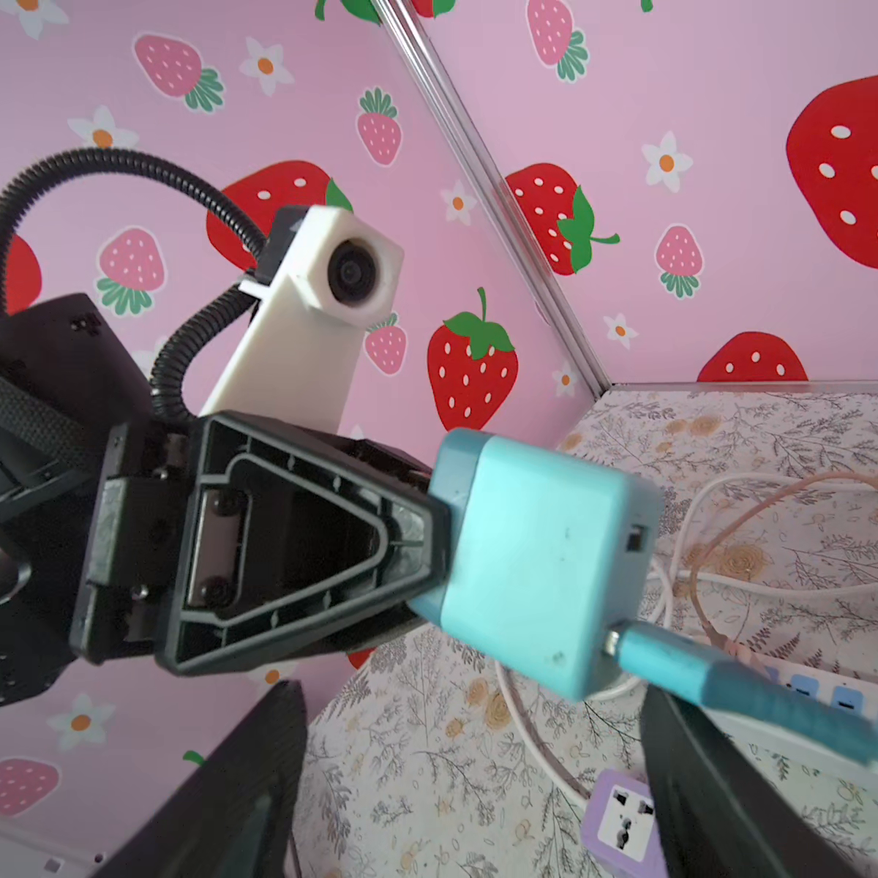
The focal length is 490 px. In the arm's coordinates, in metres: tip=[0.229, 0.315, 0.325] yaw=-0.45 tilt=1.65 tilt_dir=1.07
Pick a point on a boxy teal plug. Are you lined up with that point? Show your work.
Boxy teal plug: pixel (541, 562)
Where the gripper would land if it went straight down: below the image
Error right in the image ≈ 0.026 m
Error up in the image ≈ 0.009 m
Image right, in the arm's axes = (cos(yaw), sin(yaw)) = (cos(-0.45), sin(-0.45)) = (0.900, -0.435)
Image up, in the arm's axes = (-sin(yaw), cos(yaw)) = (0.435, 0.900)
Move = error right × image right + error up × image up = 0.026 × (0.900, -0.435) + 0.009 × (0.435, 0.900) = (0.027, -0.003) m
Goal = tip + move = (0.229, 0.315) + (0.027, -0.003) = (0.256, 0.312) m
Length of the move = √(0.027² + (-0.003)²) = 0.027 m
Lined up (within 0.02 m)? 0.027 ≥ 0.02, so no
